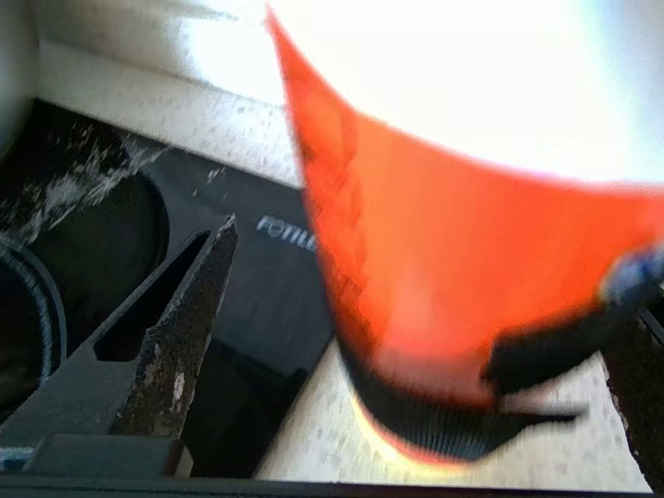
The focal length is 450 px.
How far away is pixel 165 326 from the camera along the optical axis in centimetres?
8.4

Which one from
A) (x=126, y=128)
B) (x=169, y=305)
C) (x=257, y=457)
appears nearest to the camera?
(x=169, y=305)

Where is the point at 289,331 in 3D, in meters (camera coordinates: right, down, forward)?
(-0.015, 0.029, 0.160)

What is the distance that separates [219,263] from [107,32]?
0.753 ft

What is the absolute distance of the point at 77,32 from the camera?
279 millimetres

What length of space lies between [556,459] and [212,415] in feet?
0.35

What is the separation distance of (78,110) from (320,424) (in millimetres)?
208

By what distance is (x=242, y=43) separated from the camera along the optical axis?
0.781 feet

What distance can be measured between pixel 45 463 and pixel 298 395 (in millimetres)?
95

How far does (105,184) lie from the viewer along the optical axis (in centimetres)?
21.0

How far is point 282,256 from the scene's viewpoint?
0.586 feet

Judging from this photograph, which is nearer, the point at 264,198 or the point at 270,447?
the point at 270,447

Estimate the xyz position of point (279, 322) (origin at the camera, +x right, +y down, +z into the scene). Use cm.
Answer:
(-1.8, 2.7, 16.3)

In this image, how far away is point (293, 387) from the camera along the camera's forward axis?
0.15 metres

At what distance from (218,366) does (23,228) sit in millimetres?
113

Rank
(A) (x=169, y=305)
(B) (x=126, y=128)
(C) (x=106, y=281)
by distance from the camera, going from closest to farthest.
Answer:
(A) (x=169, y=305) < (C) (x=106, y=281) < (B) (x=126, y=128)

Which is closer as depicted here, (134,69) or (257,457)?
(257,457)

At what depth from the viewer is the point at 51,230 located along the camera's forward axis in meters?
0.20

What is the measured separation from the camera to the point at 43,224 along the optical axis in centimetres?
20.0

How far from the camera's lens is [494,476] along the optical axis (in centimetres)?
12.9

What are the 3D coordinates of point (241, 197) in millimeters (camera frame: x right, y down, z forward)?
(-39, -22, 198)

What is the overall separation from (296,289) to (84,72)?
0.641 feet

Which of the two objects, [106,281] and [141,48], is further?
[141,48]
